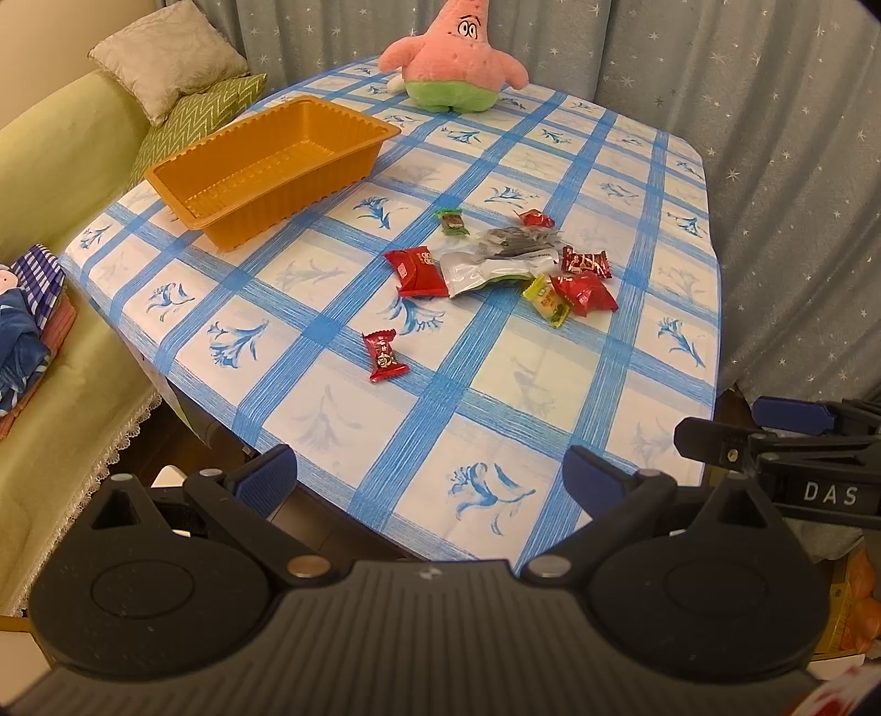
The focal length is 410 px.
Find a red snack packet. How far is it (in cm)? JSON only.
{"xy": [420, 277], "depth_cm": 36.4}
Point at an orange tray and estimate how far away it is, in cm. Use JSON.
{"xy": [286, 157], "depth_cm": 52.2}
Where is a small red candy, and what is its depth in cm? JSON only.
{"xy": [585, 292], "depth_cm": 34.5}
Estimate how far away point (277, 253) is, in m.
0.404
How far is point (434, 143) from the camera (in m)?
0.550
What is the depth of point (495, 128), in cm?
59.3
